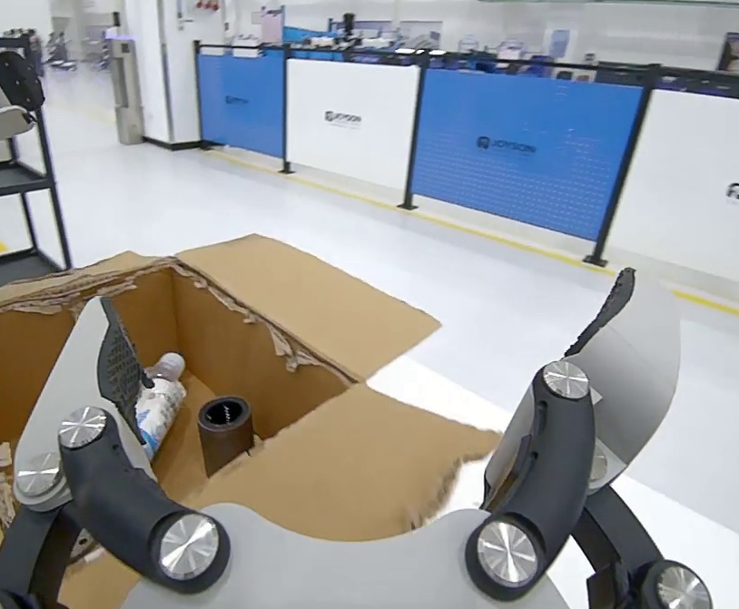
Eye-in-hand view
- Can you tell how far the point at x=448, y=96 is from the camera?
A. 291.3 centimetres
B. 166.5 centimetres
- A.
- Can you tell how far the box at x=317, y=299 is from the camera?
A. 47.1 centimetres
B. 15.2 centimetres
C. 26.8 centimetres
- A.
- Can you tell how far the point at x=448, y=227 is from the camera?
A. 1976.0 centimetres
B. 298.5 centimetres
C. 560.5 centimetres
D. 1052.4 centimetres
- B.
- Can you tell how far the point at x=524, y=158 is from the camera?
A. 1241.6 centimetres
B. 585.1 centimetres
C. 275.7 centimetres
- C.
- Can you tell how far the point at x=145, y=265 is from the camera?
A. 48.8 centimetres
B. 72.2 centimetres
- A.
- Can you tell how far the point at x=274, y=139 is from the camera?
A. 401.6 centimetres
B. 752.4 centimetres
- A.
